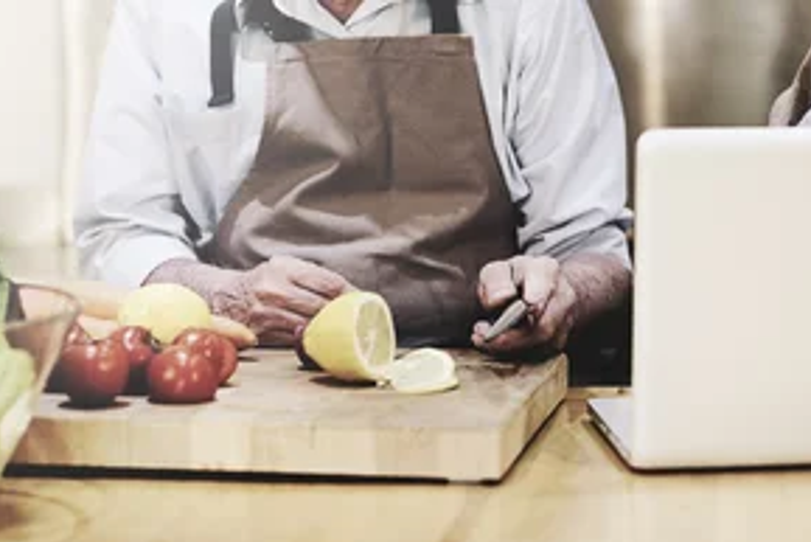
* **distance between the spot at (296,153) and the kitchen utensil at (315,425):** 0.83 m.
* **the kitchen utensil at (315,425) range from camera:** 1.84 m.
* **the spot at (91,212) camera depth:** 2.68 m.
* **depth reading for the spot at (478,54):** 2.65 m.
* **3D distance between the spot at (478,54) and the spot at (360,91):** 0.12 m.
